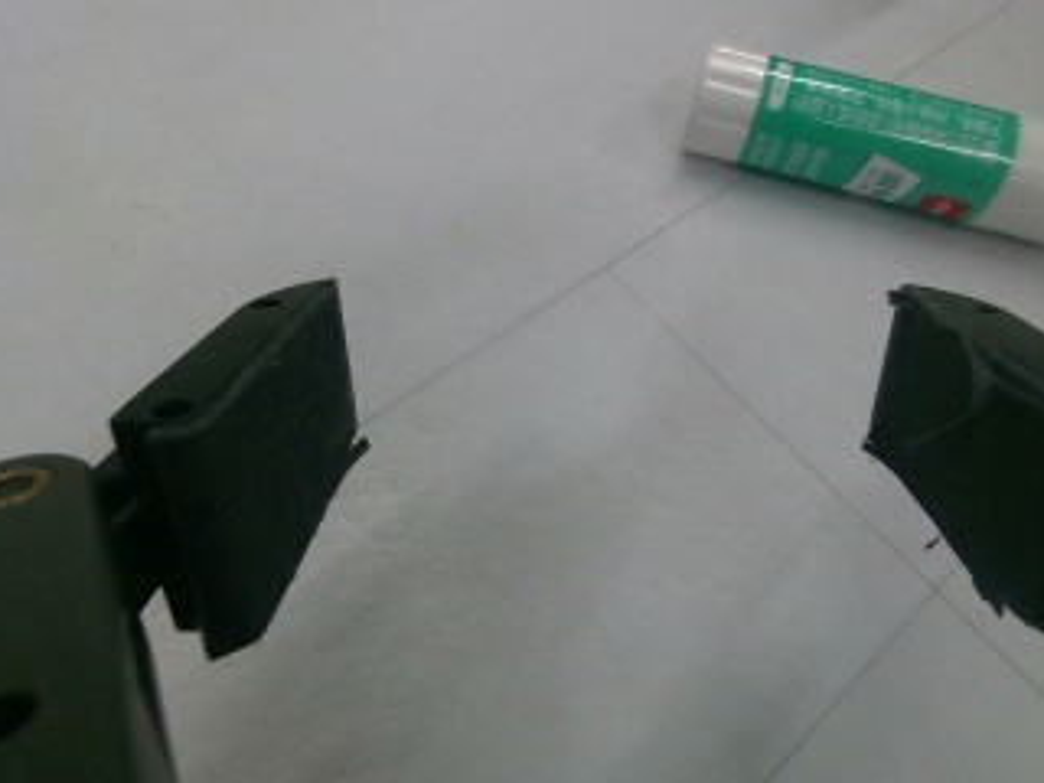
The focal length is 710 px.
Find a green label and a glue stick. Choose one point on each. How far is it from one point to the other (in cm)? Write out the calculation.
Green label: at (911, 148), depth: about 15.5 cm
Glue stick: at (1026, 177), depth: about 15.2 cm
Offset in the image plane: about 2.5 cm
Depth offset = 15.5 - 15.2 = 0.3 cm
Straight-line distance = sqrt(offset in the image plane^2 + depth offset^2) = sqrt(2.5^2 + 0.3^2) = 2.5 cm
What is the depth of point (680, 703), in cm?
11.8
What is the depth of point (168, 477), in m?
0.068
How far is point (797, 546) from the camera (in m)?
0.132
